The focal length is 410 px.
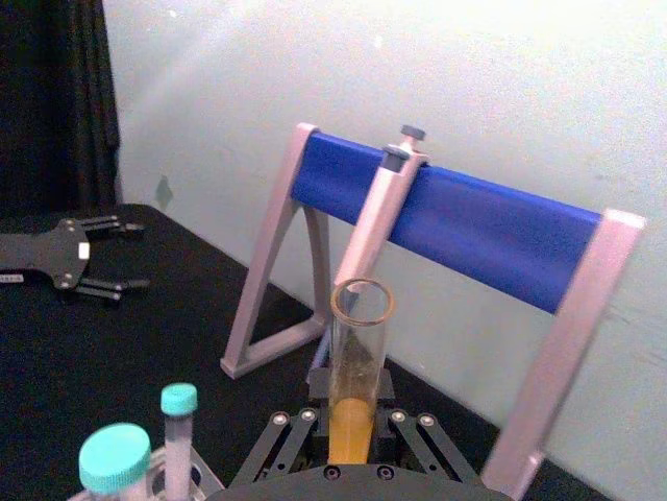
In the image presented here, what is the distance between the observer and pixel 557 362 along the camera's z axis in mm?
250

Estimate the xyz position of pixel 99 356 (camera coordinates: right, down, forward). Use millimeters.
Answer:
(-254, 116, 447)

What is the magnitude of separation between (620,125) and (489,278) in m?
0.167

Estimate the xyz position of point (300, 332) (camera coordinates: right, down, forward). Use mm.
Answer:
(-38, 104, 523)

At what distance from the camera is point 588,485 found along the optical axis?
15.07 inches

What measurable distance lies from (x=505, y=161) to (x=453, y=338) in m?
0.199

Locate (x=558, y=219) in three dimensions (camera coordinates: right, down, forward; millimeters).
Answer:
(143, -20, 257)

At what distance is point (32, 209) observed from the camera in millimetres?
900

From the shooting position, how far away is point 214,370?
1.498 feet

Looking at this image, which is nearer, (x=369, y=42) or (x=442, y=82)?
(x=442, y=82)

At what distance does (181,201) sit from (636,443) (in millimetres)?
756

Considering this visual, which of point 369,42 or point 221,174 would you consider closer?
point 369,42

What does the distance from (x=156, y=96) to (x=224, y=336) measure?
0.513 metres

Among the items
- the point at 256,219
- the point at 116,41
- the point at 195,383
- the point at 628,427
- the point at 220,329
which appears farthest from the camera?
the point at 116,41

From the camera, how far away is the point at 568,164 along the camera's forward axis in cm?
34.6

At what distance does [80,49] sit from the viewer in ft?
2.698

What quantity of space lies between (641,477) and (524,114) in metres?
0.336

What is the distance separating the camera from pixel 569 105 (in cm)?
33.6

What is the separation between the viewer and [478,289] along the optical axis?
42.7 cm

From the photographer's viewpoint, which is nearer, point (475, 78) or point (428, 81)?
point (475, 78)

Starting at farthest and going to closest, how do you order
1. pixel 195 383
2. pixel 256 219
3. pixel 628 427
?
pixel 256 219 > pixel 195 383 > pixel 628 427

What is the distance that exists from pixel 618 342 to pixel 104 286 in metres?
0.455

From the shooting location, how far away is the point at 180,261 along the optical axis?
0.675 metres
